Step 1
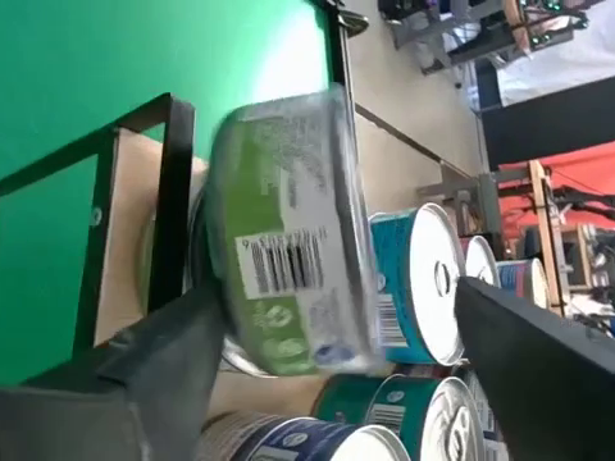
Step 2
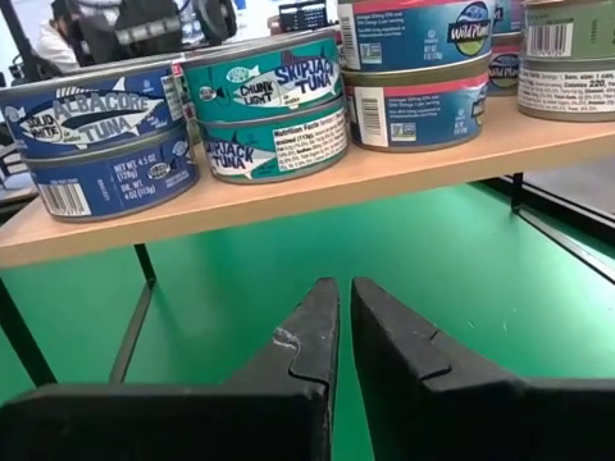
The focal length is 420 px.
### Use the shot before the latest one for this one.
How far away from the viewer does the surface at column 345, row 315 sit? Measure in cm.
9.4 cm

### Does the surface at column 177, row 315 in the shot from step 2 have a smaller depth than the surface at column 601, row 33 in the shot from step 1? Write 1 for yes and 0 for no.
1

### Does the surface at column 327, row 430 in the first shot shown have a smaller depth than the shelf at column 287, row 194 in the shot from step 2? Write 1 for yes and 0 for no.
1

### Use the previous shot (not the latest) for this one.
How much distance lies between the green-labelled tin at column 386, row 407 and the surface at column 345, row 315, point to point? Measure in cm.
12.7 cm

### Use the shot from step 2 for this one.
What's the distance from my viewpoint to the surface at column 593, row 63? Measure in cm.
22.3 cm

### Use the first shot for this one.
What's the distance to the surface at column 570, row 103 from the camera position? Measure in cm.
362.0 cm

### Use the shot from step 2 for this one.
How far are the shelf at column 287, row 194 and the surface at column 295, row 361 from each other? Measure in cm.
15.2 cm

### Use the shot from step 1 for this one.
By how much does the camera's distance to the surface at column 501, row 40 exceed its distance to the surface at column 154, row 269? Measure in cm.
310.0 cm

